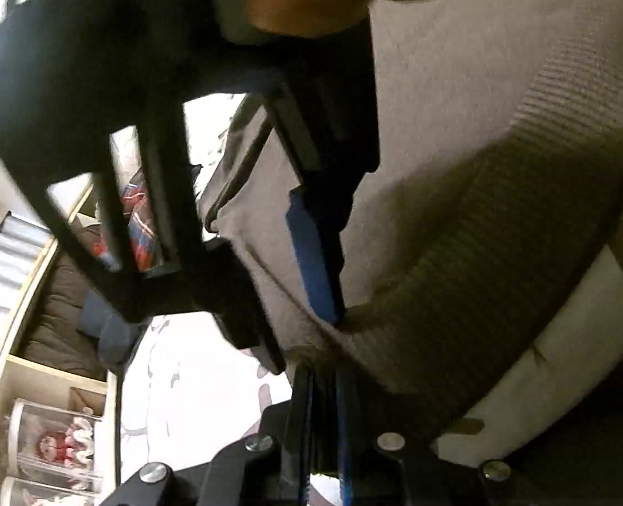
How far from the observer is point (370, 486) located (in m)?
0.060

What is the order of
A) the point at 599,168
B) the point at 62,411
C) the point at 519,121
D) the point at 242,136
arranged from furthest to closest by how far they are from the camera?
the point at 62,411 → the point at 242,136 → the point at 519,121 → the point at 599,168

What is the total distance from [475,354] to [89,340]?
82.9 cm

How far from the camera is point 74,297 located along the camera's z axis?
0.738 m

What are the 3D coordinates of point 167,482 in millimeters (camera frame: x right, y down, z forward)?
(-32, 49, 57)

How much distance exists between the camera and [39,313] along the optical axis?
63.8cm

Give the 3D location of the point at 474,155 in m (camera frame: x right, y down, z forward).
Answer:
(0.060, -0.037, 0.112)

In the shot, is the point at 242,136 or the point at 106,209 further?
the point at 242,136

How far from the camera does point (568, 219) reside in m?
0.077

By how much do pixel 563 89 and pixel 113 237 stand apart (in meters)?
0.158

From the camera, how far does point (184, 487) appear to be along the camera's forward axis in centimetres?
6.0

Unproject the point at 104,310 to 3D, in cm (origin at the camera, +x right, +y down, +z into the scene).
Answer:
(-44.8, 11.4, 63.2)

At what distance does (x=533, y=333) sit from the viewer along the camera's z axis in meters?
0.075

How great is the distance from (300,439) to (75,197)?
64.78 inches

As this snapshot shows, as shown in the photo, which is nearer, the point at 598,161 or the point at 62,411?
the point at 598,161

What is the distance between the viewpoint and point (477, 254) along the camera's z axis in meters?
0.097

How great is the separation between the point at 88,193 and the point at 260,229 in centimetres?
126.0

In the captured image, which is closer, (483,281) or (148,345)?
(483,281)

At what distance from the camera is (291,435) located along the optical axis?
0.078 meters

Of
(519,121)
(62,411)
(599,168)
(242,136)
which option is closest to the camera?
(599,168)

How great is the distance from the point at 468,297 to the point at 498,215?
0.092ft

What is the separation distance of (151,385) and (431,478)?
37.7 centimetres

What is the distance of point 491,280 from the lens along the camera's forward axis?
9.1 centimetres
